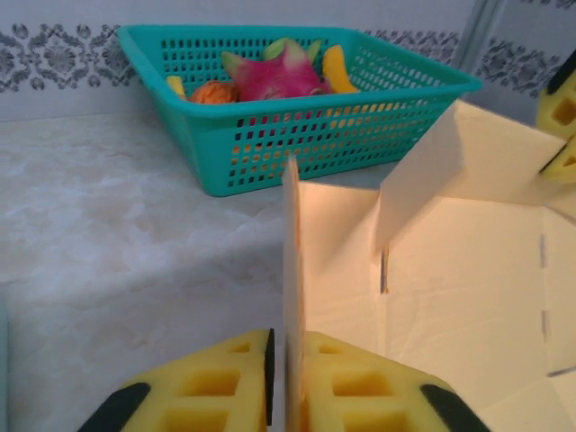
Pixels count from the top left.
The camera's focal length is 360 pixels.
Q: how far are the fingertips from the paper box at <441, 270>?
0.086 m
